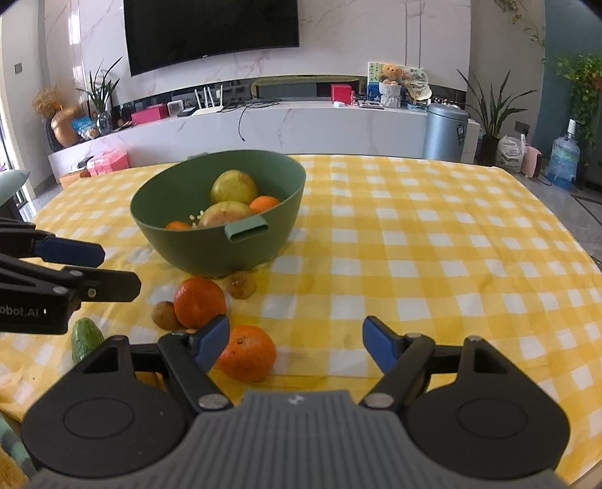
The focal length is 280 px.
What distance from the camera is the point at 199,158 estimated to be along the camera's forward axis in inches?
14.00

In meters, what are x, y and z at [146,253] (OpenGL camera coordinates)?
(-0.191, 0.000, -0.323)

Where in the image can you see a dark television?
(211, 29)

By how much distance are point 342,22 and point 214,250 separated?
1852mm

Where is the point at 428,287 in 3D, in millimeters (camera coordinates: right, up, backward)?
(134, -35, -264)

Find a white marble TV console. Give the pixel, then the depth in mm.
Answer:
(301, 124), 1580 mm

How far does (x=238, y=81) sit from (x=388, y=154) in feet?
3.674

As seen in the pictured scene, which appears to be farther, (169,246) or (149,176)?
(149,176)

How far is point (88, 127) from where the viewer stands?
161.6cm

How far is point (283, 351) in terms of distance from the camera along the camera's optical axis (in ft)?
0.723

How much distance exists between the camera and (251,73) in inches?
62.82

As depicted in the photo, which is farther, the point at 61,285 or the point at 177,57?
the point at 177,57

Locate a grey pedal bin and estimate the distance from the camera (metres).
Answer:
(445, 131), 1.289 metres

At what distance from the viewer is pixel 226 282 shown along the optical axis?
28.3 cm

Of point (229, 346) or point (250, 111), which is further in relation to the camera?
point (250, 111)

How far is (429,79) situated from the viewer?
1498 mm

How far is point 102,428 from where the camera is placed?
0.125 feet

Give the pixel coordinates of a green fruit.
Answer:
[85,338]

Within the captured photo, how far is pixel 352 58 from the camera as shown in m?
1.486

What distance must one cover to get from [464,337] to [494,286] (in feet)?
0.290

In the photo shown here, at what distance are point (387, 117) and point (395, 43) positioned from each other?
56.6cm
